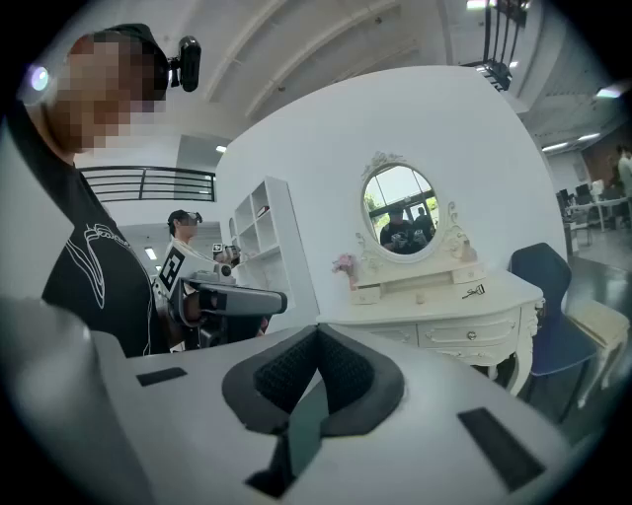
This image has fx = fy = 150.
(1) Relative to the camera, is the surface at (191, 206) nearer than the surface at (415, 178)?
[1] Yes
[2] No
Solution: 2
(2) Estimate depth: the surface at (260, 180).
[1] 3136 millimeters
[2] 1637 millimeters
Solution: 2
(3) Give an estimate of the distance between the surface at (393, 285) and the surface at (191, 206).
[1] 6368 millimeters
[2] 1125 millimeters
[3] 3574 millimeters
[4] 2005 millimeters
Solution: 3
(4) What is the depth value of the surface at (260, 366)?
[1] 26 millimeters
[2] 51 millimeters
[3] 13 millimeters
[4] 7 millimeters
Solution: 2
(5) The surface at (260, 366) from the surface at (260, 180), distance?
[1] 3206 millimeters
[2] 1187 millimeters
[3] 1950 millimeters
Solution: 3
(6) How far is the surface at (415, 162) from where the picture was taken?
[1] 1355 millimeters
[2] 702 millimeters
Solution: 2
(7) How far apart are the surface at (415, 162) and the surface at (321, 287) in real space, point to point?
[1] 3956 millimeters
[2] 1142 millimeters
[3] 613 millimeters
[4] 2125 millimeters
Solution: 2
